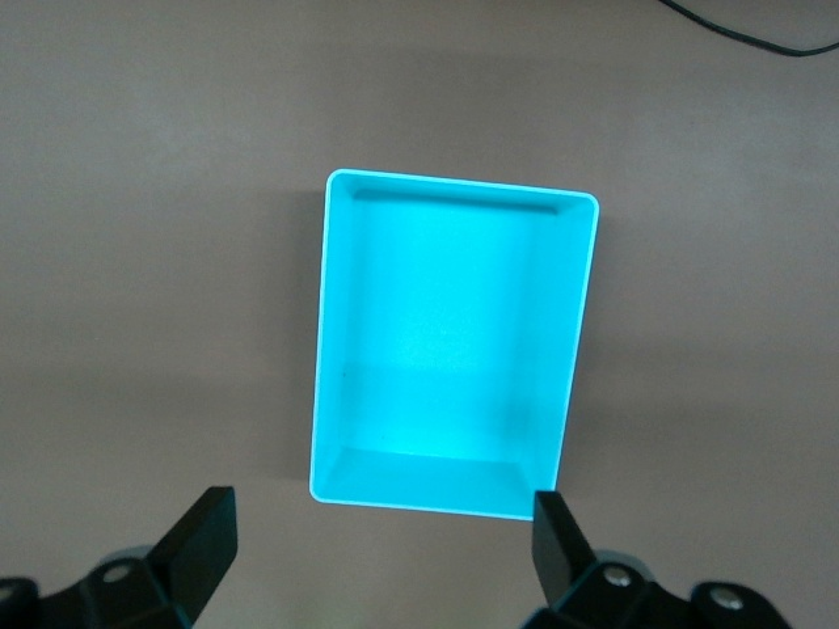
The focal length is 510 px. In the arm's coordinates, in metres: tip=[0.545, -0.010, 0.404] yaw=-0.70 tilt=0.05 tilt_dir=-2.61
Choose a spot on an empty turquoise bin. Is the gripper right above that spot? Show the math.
Empty turquoise bin: at (325, 341)
Where the gripper would land: (415, 311)
Gap right in the image ≈ -0.084 m
Gap up in the image ≈ -0.016 m
Image right, in the arm's axes = (cos(yaw), sin(yaw)) = (cos(-0.70), sin(-0.70)) = (0.765, -0.644)
Image up, in the arm's axes = (-sin(yaw), cos(yaw)) = (0.644, 0.765)
Move = gap right × image right + gap up × image up = -0.084 × (0.765, -0.644) + (-0.016) × (0.644, 0.765) = (-0.075, 0.042) m
New position = tip + move = (0.545, -0.010) + (-0.075, 0.042) = (0.470, 0.032) m
Length of the move = √((-0.075)² + 0.042²) = 0.086 m
Lined up (within 0.02 m)? 0.086 ≥ 0.02, so no
